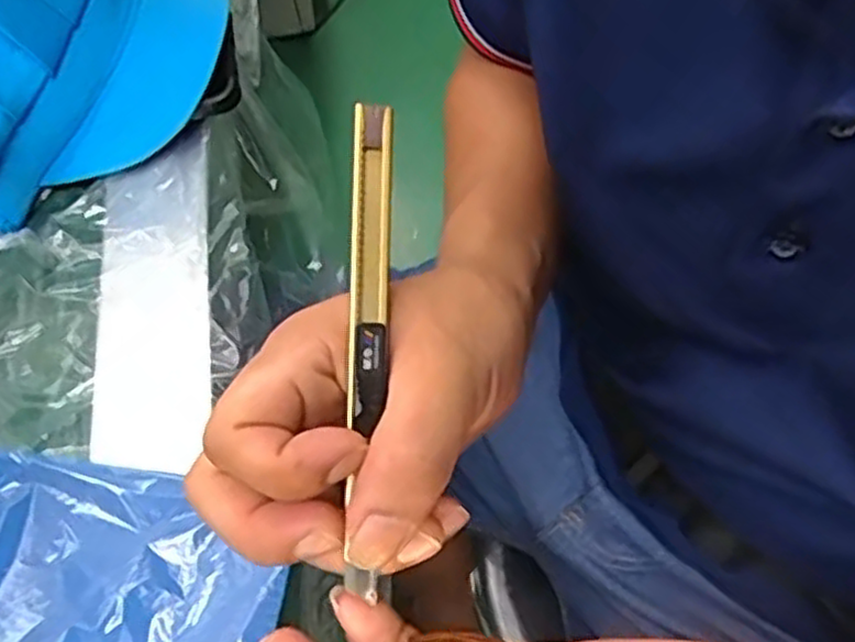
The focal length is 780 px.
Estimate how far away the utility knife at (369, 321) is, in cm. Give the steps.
Opposite edges: (369, 104), (366, 599)
Physical span parallel to the image plane: about 14.1 cm
Apparent span = sqrt((369 - 366)^2 + (599 - 104)^2) = 495 px
Depth = focal length * physical span / apparent span = 780 * 14.1 / 495 = 22.2 cm
